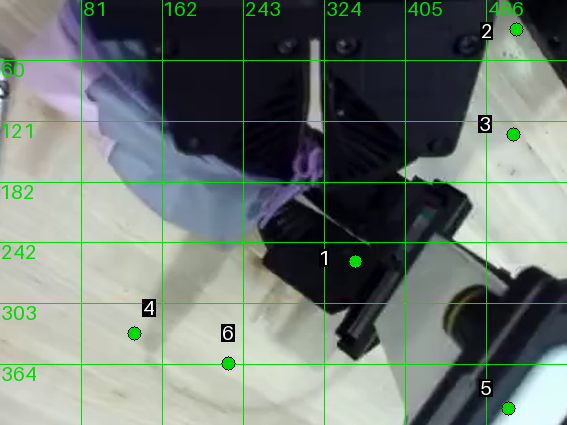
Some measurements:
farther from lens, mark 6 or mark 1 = mark 6
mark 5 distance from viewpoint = 14.9 cm
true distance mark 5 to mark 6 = 28.2 cm
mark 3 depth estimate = 42.9 cm
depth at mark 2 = 40.5 cm
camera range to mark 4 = 37.1 cm
